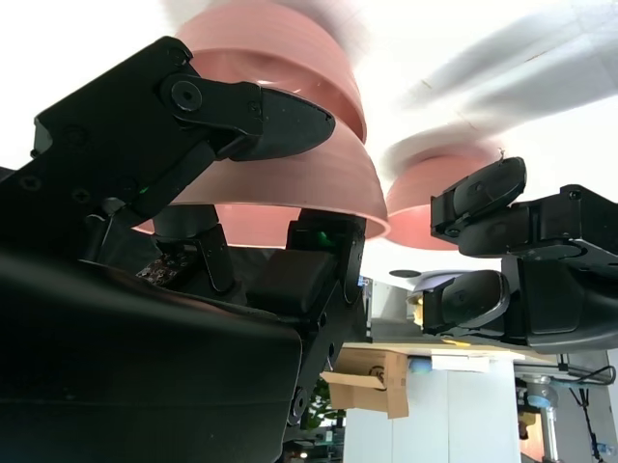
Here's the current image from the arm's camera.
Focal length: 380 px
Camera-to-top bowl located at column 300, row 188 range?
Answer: 4.7 in.
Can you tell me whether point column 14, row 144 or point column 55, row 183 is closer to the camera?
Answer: Point column 55, row 183.
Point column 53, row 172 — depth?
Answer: 2.6 in.
